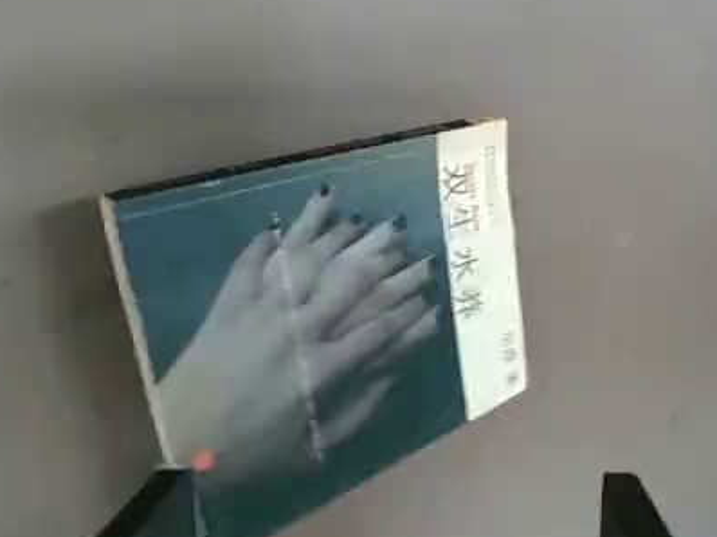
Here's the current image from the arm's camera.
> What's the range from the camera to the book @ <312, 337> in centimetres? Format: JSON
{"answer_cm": 32.6}
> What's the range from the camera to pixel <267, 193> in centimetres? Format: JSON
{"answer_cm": 30.1}
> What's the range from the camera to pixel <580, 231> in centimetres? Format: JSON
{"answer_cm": 44.0}
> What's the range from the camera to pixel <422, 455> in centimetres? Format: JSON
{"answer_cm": 40.7}
